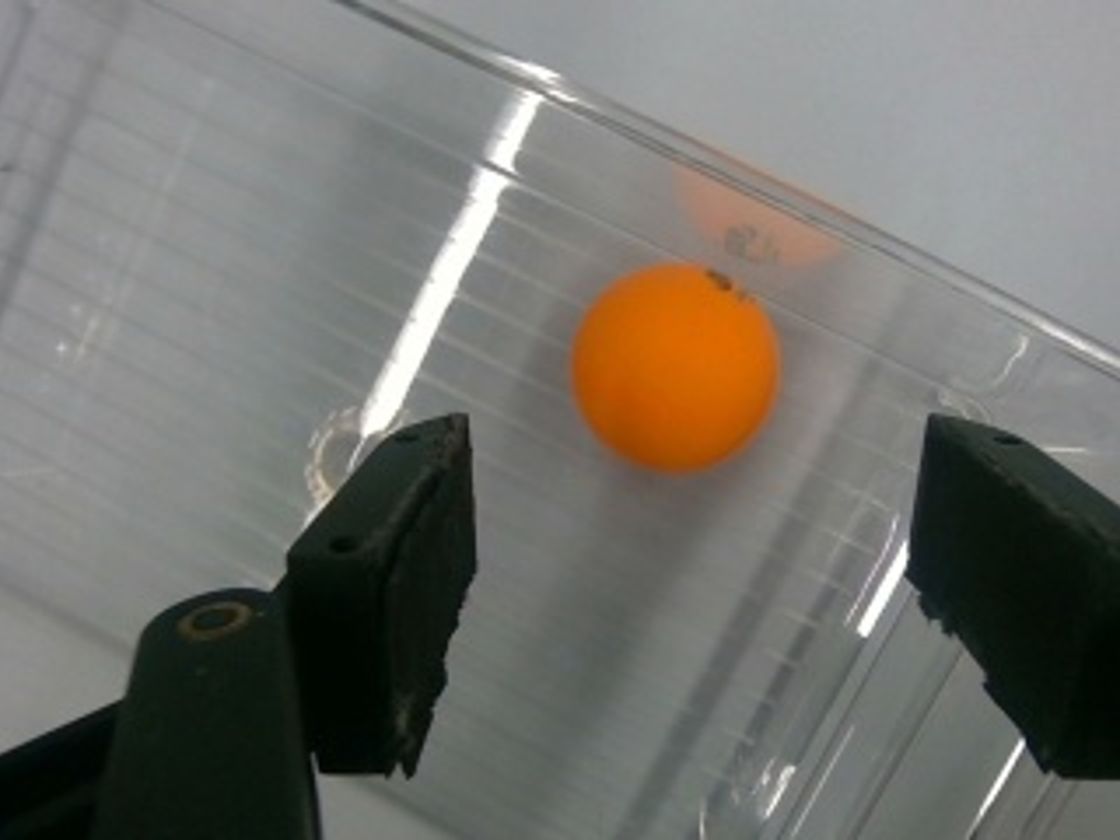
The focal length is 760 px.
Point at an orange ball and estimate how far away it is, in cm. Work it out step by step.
Position in the image: (677, 341)
Opposite edges: (586, 323), (765, 412)
Size in the image = sqrt((765 - 586)^2 + (412 - 323)^2) = 200 px
True size ≈ 3.8 cm
Distance from the camera = focal length * true size / size in the image = 760 * 3.8 / 200 = 14.4 cm
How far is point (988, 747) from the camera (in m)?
0.176
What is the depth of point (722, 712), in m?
0.182
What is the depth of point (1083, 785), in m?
0.177
